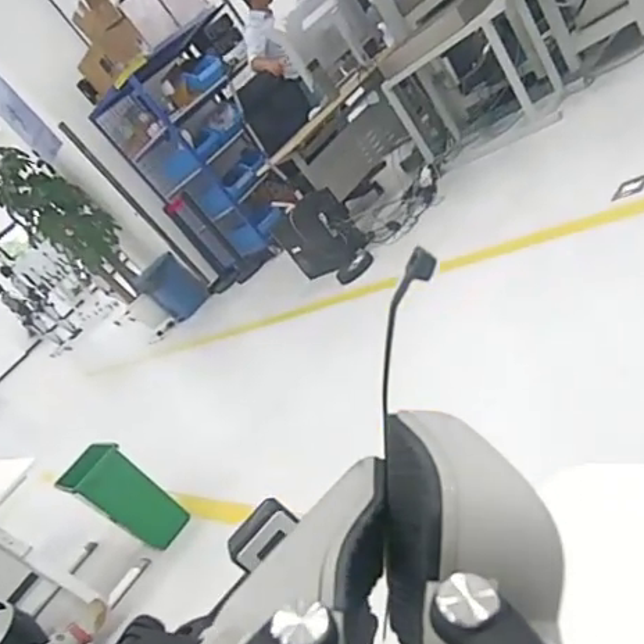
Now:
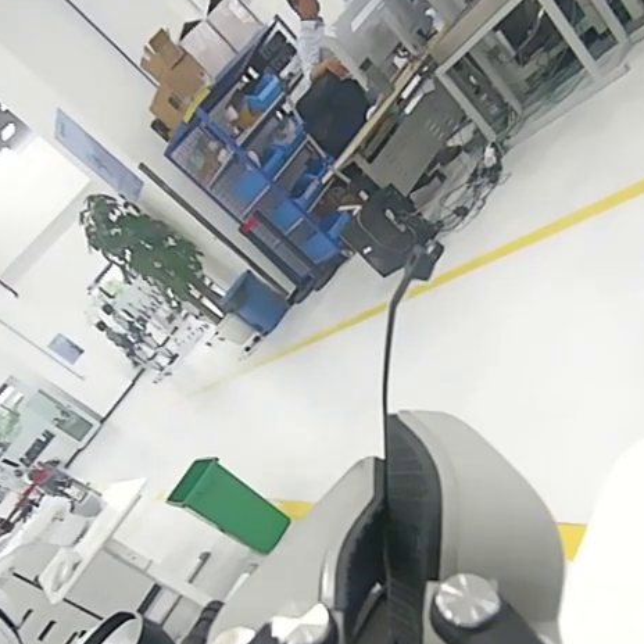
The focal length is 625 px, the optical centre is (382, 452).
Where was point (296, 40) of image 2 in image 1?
[243, 27]
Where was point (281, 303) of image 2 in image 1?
[200, 291]
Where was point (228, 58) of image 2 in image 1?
[169, 31]
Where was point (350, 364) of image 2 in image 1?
[267, 362]
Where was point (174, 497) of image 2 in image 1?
[63, 481]
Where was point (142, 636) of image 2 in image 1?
[11, 628]
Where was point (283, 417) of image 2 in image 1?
[192, 408]
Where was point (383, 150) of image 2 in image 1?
[322, 153]
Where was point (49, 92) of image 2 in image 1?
out of view
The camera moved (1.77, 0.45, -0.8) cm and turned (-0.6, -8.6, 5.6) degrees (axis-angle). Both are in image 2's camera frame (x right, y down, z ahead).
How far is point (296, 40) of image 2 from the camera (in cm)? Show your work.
In image 1: (243, 27)
Lens distortion: small
With the camera's turn undone = (243, 27) rotated by (0.6, 8.6, -5.6) degrees = (298, 40)
Disparity in x = 298 - 296 = 2 px, too small to triangulate
Depth: about 433.6 cm
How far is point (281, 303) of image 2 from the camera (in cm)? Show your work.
In image 1: (200, 291)
Lens distortion: small
With the camera's turn undone = (200, 291) rotated by (0.6, 8.6, -5.6) degrees = (283, 303)
Disparity in x = 283 - 281 = 2 px, too small to triangulate
Depth: about 525.7 cm
